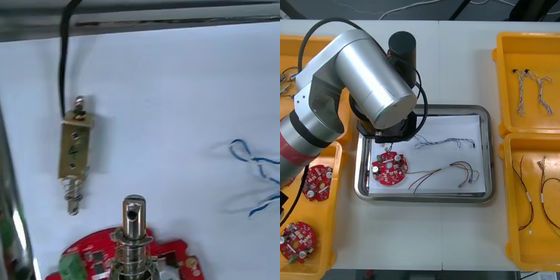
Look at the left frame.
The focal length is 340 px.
Question: From the camera, how far is the round red circuit board @ (83, 269)?
Answer: It's 7.4 inches away.

Question: The point at (2, 246) and the point at (28, 7): which of them is farther from the lens?
Answer: The point at (2, 246) is further away.

Question: Distance, the round red circuit board @ (83, 269) to the point at (2, 246)?
Answer: Roughly 1.8 inches in a straight line.

Question: Give me the depth of the point at (66, 106).
Answer: About 6.4 inches from the camera.

Question: Ranking the point at (218, 271) and the point at (53, 138) by distance from the camera, which comes out farther?
Answer: That's the point at (218, 271).

Question: Is the point at (112, 19) nearer to the camera than the point at (16, 244), or the other way round?
Answer: Looks like the point at (112, 19).

